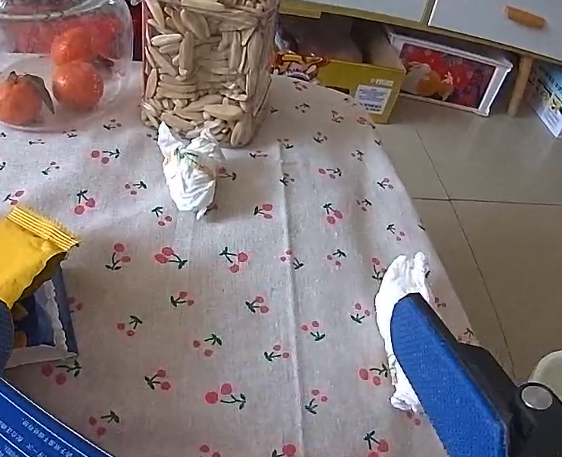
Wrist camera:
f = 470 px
Compare the point at (544, 39) with the point at (24, 130): which one is closer to the camera?
the point at (24, 130)

Compare the point at (299, 372) with the point at (532, 243): which one is closer to the camera?
the point at (299, 372)

Compare the point at (255, 159) with the point at (467, 203): which one is closer to the camera?
the point at (255, 159)

Does the gap between the lens and the point at (358, 365) exceed 10 cm? Write 1 for yes and 0 for no.
1

dist the point at (544, 39) to the point at (299, 372)? Roughly is fine.
107 cm

